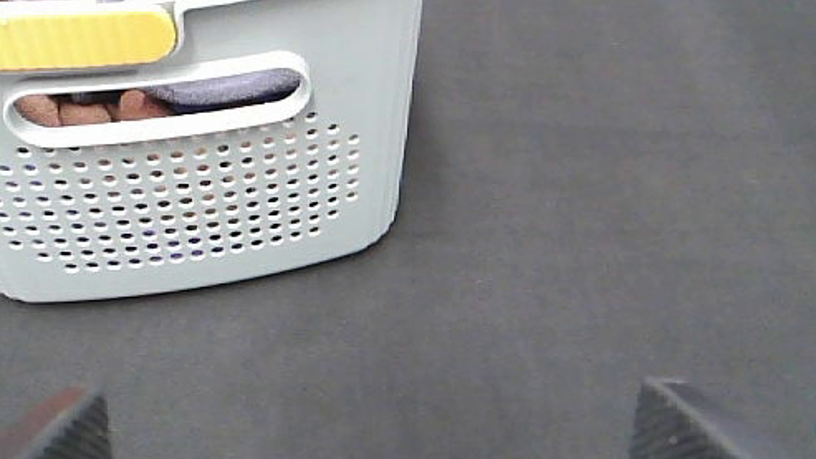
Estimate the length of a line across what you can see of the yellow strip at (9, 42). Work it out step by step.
True span ≈ 2.0 cm
Edge pixels: (8, 70), (10, 17)
Apparent span = sqrt((10 - 8)^2 + (70 - 17)^2) = 53 px
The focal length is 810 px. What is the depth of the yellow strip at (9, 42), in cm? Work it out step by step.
Distance = focal length * true span / apparent span = 810 * 2.0 / 53 = 30.6 cm
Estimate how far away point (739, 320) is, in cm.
44.4
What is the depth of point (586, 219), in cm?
49.1
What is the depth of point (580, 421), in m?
0.40
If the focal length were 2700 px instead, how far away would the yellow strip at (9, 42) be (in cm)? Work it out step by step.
Distance = focal length * true span / apparent span = 2700 * 2.0 / 53 = 101.9 cm
